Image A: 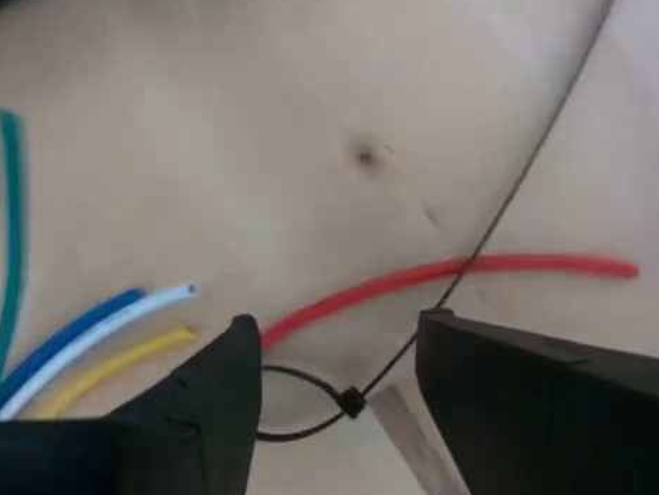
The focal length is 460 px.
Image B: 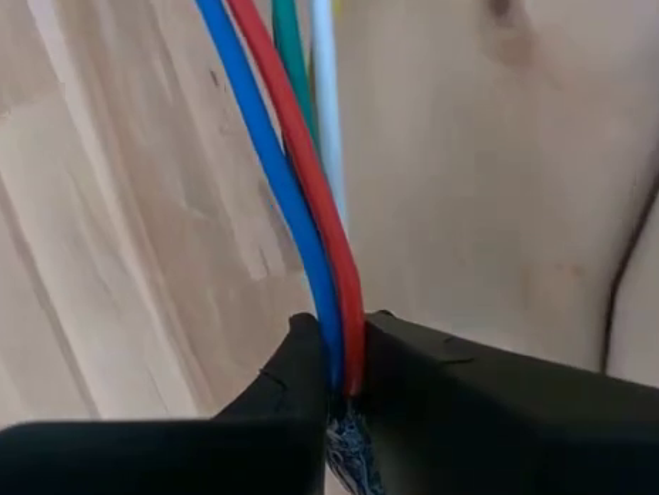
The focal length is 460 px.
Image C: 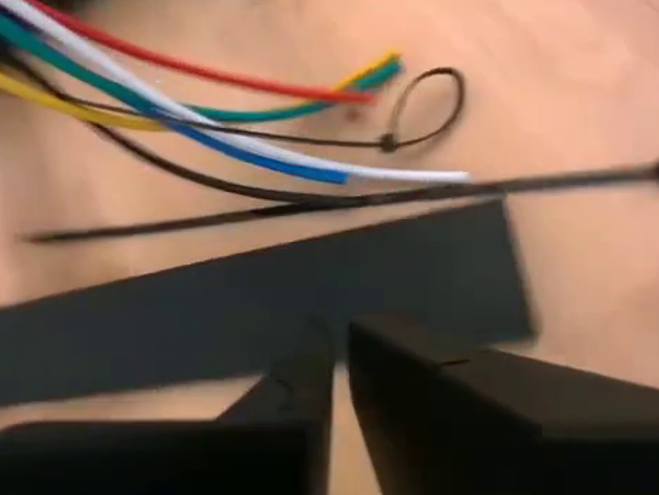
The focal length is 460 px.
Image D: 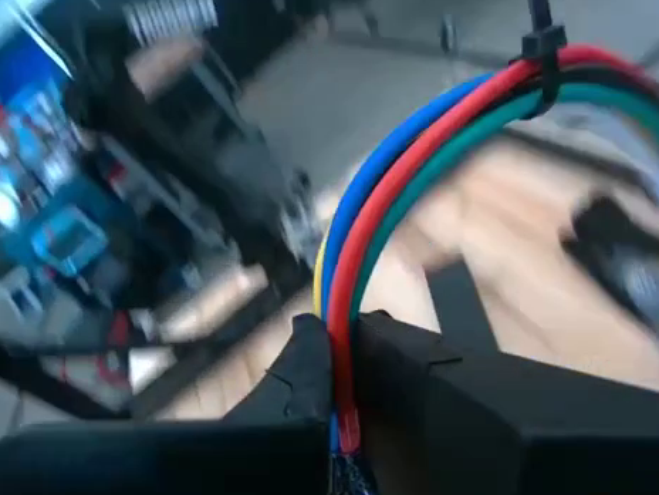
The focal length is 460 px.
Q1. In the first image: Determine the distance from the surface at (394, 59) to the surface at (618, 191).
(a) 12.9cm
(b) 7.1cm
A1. b

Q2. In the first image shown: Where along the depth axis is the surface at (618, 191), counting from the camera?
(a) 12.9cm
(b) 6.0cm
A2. a

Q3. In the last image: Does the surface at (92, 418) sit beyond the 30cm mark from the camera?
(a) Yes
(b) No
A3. a

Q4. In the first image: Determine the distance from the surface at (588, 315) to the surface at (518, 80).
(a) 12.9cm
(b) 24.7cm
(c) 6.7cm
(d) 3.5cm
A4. c

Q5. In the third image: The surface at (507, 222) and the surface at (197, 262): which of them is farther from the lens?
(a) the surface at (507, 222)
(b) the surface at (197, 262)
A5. b

